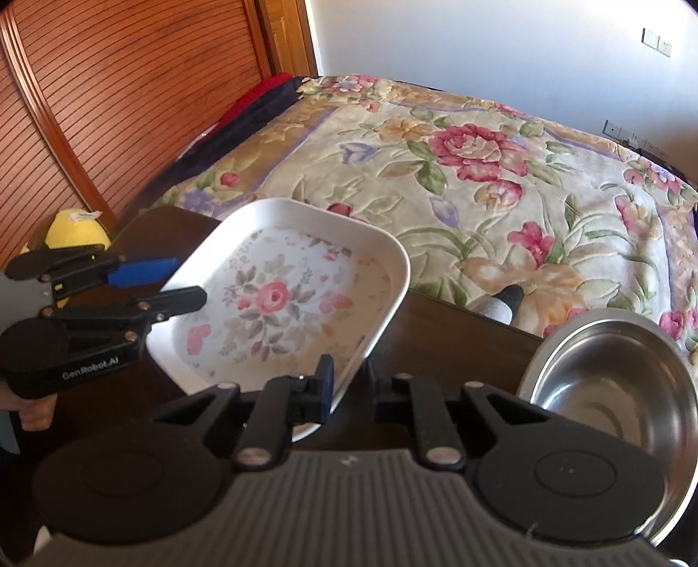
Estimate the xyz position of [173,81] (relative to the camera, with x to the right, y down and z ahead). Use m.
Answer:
(-0.465, -0.536, 0.627)

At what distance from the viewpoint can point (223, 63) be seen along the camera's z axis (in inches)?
28.68

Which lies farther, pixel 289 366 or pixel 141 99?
pixel 141 99

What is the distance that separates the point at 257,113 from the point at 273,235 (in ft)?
2.640

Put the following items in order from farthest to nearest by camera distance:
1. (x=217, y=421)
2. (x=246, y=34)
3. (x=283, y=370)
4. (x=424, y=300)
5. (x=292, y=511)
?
(x=246, y=34), (x=424, y=300), (x=283, y=370), (x=217, y=421), (x=292, y=511)

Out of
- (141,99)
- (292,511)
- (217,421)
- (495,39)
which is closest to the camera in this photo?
(292,511)

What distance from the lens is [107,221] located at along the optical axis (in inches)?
23.75

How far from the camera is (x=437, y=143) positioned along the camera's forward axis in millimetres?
744

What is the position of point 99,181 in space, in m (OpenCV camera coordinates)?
(-0.603, -0.248, 0.568)

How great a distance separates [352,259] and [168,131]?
800 mm

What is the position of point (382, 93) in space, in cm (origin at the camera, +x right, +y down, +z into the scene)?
(10.4, -63.9, 93.5)

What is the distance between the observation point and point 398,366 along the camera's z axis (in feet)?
0.558

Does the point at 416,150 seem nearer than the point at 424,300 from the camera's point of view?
No

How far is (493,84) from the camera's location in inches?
52.92

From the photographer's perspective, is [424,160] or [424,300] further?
[424,160]

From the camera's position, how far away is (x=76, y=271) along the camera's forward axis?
15.3 centimetres

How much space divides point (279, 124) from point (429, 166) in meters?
0.437

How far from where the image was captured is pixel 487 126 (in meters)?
0.780

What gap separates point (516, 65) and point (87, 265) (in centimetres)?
181.0

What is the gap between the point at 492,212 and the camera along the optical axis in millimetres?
593

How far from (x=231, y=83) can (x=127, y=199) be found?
0.468 meters

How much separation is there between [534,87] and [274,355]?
5.864 ft

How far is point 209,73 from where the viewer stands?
0.707 metres
